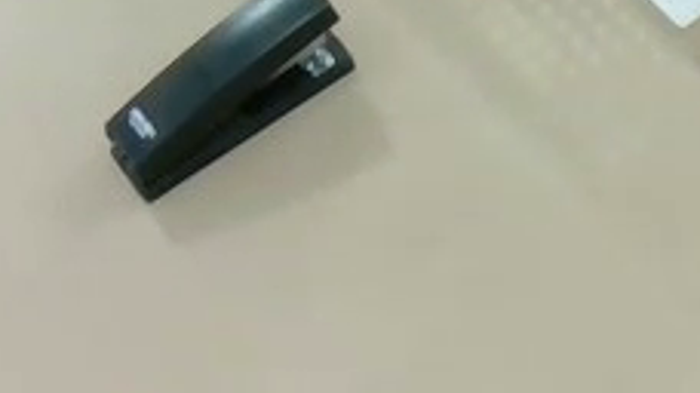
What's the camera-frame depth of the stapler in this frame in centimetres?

Maybe 47.5 centimeters.

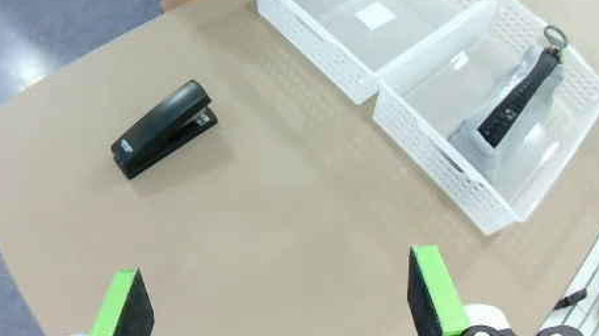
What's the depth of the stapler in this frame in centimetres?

Maybe 47.4 centimeters.

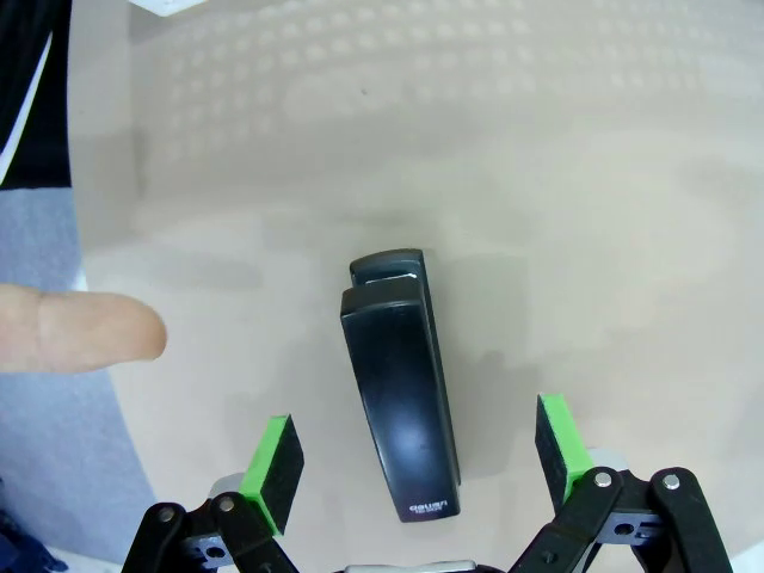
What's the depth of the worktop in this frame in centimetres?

Maybe 18.3 centimeters.

